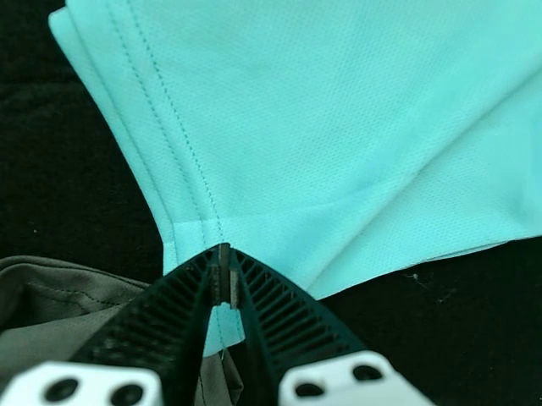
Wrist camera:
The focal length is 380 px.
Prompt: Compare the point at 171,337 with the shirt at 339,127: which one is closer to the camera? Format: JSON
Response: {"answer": "point at 171,337"}

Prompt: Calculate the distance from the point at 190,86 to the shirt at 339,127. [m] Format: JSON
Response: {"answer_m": 0.057}

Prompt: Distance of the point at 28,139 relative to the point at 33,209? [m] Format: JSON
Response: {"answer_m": 0.029}

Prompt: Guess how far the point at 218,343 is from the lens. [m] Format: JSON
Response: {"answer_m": 0.156}

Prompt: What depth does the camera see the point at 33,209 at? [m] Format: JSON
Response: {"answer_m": 0.156}

